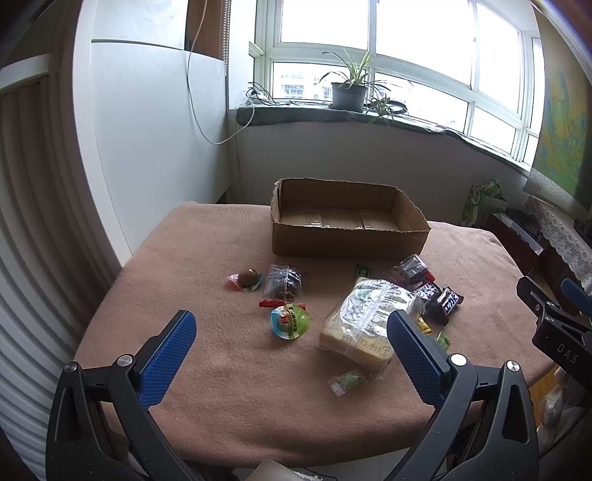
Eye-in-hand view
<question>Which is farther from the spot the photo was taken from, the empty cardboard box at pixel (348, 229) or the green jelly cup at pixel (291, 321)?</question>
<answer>The empty cardboard box.</answer>
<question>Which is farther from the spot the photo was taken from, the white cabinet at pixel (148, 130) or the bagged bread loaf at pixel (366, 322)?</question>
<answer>The white cabinet.</answer>
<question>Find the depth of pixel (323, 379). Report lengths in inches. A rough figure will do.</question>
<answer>8 in.</answer>
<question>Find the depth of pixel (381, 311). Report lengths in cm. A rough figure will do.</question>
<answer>23 cm.</answer>
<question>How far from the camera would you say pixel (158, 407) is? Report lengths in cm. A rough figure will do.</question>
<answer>16 cm.</answer>
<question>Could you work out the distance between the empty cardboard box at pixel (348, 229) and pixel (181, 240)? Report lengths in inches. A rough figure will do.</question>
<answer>11 in.</answer>
